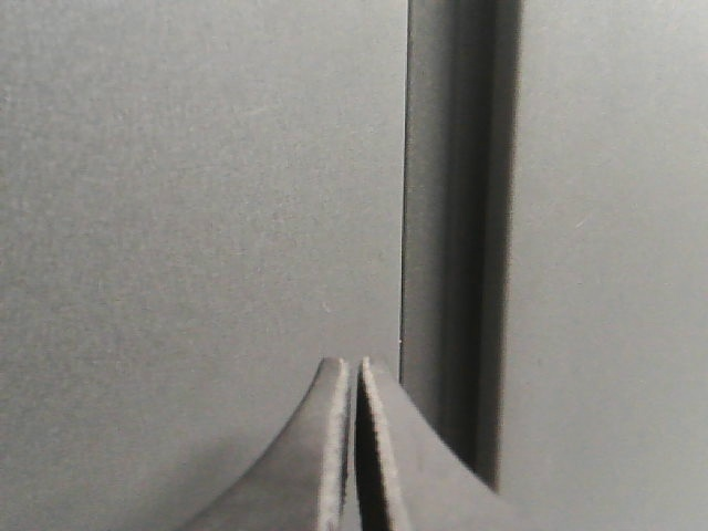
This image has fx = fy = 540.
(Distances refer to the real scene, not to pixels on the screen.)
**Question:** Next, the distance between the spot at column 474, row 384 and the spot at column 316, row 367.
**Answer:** About 4 in apart.

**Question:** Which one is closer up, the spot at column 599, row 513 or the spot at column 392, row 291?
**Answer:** The spot at column 392, row 291 is closer to the camera.

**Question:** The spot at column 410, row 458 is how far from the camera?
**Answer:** About 3 in.

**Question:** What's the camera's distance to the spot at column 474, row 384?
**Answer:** About 9 in from the camera.

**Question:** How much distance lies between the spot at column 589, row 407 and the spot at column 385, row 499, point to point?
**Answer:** ~9 in

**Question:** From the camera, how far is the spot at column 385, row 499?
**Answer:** Around 3 in.

